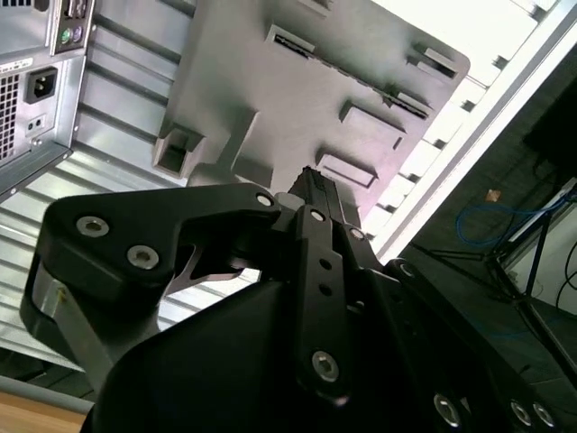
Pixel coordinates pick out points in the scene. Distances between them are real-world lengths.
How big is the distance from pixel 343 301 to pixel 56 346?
68 millimetres

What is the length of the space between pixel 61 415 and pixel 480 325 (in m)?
1.601

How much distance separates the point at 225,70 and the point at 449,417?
0.961 feet

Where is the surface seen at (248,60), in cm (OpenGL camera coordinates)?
(-3.2, 12.6, -29.3)

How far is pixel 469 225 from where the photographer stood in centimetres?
133.8

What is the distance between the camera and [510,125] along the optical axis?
113.3 centimetres

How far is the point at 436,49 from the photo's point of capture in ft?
0.927

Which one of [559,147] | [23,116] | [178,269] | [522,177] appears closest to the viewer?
[178,269]

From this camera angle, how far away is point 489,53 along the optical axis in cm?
28.8

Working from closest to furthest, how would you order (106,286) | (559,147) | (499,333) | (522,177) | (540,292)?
(106,286), (559,147), (522,177), (540,292), (499,333)

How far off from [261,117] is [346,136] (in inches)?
3.07

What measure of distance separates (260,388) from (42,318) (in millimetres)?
54

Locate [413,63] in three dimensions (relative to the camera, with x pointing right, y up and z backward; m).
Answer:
(0.098, 0.116, -0.275)

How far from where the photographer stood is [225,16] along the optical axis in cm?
27.7

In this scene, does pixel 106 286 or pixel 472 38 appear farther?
pixel 472 38

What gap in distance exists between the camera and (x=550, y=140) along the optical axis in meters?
1.136

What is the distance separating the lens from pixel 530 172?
121.1 cm

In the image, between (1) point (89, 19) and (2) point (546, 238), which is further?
(2) point (546, 238)

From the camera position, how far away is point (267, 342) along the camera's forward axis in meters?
0.072

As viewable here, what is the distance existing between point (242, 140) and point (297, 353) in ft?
0.685

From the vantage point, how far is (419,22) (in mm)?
277

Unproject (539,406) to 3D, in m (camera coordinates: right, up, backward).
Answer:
(0.059, -0.045, -0.083)
